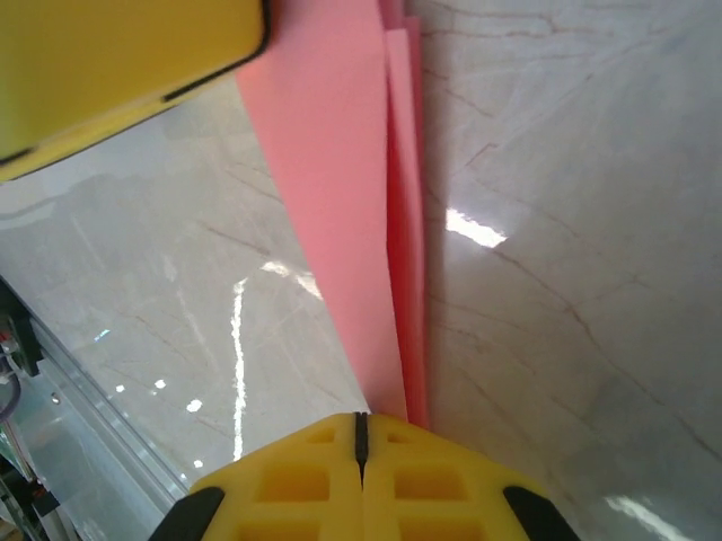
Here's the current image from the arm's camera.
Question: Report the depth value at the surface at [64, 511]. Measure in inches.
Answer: Roughly 26.1 inches.

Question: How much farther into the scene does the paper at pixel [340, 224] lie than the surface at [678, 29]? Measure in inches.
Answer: It's 1.3 inches farther away.

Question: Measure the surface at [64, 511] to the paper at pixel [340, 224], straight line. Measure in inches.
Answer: About 32.3 inches, straight-line.

